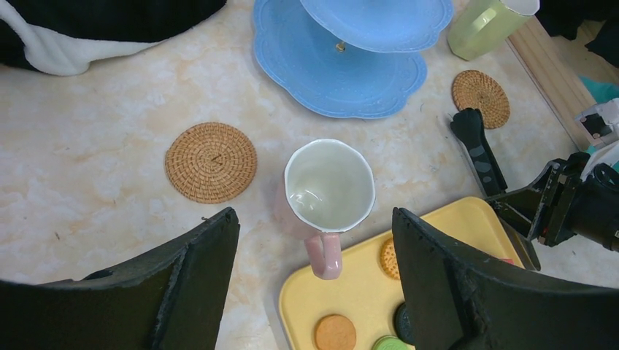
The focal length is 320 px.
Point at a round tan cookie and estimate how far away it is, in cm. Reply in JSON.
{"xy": [336, 333], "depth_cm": 32.4}
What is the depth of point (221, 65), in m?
0.408
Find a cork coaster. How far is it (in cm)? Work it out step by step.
Position in the image: (212, 160)
Opposite edges: (181, 193), (242, 132)
Size in pixels = sqrt((242 - 181)^2 + (193 - 132)^2) = 86 px
Real size: about 9.8 cm
Depth = focal length * real size / size in pixels = 320 * 9.8 / 86 = 36.5 cm
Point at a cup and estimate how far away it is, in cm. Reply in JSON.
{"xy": [325, 195], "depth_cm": 36.6}
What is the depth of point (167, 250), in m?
0.095
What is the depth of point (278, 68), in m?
0.420
